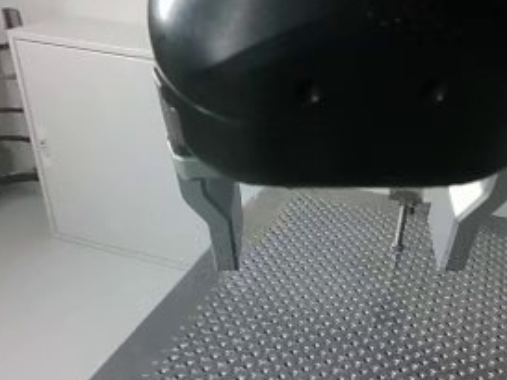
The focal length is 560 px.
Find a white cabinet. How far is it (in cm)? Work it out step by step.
Pixel: (101, 147)
Edge pixels: (65, 21), (137, 255)
Apparent span = √((137 − 65)² + (255 − 21)²) = 245 px
Physical span ≈ 75.8 cm
Distance from the camera = focal length × physical span ÷ apparent span = 560 × 75.8 ÷ 245 = 173.3 cm
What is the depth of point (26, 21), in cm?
185.0
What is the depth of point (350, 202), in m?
0.943
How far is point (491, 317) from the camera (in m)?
0.707
